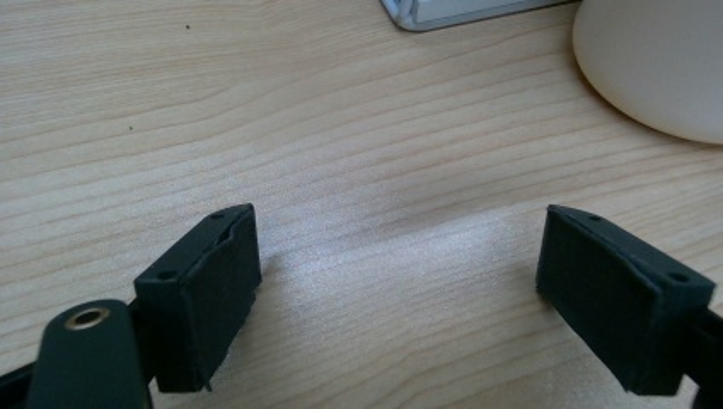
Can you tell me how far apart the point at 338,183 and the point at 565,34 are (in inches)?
4.61

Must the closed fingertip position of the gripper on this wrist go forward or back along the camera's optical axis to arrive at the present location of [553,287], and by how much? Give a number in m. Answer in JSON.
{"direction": "back", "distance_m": 0.030}

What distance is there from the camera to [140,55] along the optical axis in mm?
146

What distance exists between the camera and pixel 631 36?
0.116m

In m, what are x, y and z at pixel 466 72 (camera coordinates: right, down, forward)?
(0.040, -0.051, 0.142)

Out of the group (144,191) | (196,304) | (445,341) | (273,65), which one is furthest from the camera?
(273,65)

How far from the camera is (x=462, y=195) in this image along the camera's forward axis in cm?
11.5

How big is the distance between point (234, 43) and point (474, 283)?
0.425 ft

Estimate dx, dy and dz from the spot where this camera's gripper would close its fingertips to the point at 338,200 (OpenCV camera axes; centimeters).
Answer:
(-1.7, -0.9, 0.1)

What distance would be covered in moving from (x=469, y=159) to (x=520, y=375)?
0.065m

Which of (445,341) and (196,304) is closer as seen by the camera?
(196,304)

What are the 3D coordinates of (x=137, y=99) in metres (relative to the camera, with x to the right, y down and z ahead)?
(-0.082, -0.039, 0.135)

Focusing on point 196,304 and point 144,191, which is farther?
point 144,191

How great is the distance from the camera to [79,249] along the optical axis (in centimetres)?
10.6

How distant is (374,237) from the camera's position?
108mm

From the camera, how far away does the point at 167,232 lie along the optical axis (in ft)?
0.358

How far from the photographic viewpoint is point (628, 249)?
0.067 meters

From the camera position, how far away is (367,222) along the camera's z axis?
4.37 inches

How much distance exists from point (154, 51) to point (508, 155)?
142 millimetres

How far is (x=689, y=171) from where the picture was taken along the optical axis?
0.393 ft

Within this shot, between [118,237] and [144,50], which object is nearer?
[118,237]

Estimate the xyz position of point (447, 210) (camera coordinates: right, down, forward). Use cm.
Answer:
(2.6, 0.2, 11.3)

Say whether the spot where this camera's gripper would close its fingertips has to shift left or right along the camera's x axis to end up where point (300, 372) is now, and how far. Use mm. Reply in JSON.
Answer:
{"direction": "left", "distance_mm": 25}

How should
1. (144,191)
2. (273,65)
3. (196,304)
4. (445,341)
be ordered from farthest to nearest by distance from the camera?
(273,65) > (144,191) > (445,341) > (196,304)

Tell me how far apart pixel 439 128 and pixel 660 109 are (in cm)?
7.0

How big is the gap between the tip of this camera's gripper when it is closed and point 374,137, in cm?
3.4

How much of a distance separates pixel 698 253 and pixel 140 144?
0.580ft
